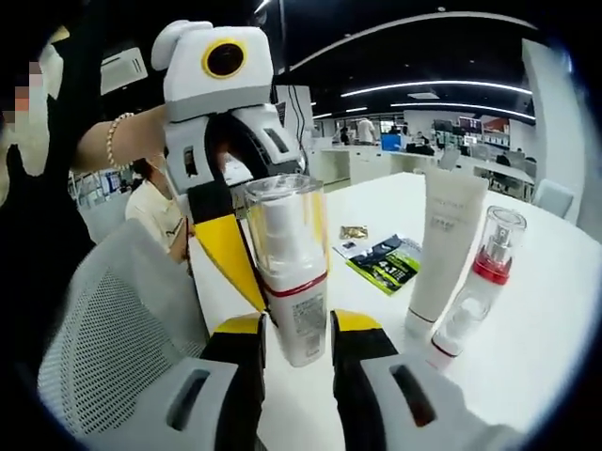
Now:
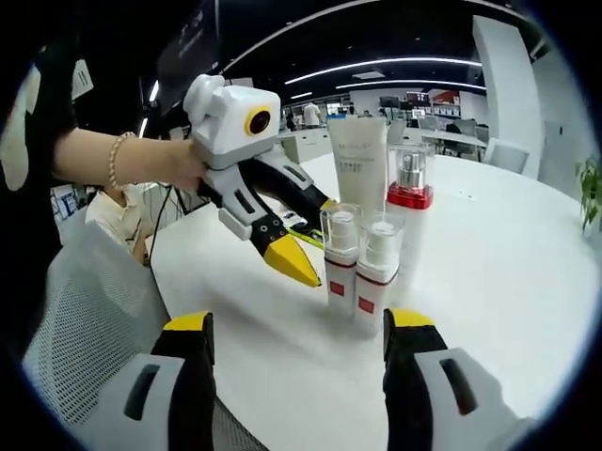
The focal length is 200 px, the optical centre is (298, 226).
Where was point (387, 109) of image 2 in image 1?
[439, 133]
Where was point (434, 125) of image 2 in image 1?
[484, 154]
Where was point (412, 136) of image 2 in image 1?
[464, 165]
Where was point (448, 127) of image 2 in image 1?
[498, 158]
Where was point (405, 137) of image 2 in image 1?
[458, 166]
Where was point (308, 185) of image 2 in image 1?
moved
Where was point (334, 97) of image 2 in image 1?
[388, 114]
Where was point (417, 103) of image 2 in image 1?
[469, 130]
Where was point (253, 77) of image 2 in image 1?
[310, 86]
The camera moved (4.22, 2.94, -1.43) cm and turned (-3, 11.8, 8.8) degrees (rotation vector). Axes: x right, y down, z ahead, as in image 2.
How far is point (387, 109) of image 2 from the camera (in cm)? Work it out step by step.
In image 1: (439, 133)
Lens distortion: too large to triangulate
Depth by eye ≈ 459.7 cm
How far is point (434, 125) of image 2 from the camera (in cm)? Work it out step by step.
In image 1: (484, 154)
Lens distortion: too large to triangulate
Depth by eye ≈ 248.2 cm
